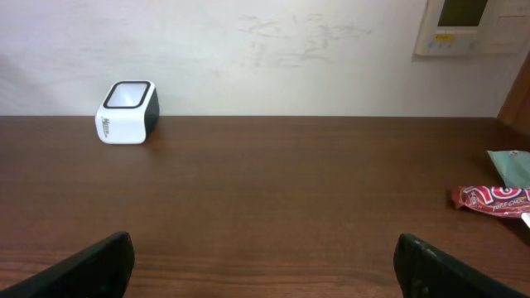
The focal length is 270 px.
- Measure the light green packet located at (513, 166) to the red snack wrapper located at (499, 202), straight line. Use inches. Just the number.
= 4.5
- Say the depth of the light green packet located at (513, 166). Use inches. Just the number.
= 16.0
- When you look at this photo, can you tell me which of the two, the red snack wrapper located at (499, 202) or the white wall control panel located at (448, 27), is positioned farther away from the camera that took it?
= white wall control panel
